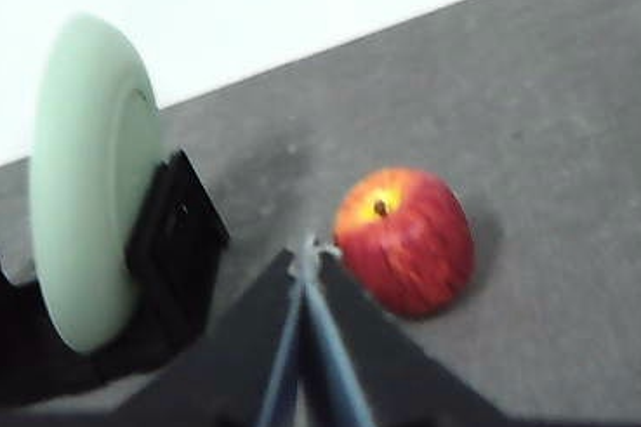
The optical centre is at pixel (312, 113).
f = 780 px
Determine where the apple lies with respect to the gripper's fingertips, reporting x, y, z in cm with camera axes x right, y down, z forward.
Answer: (4.4, 3.0, 25.8)
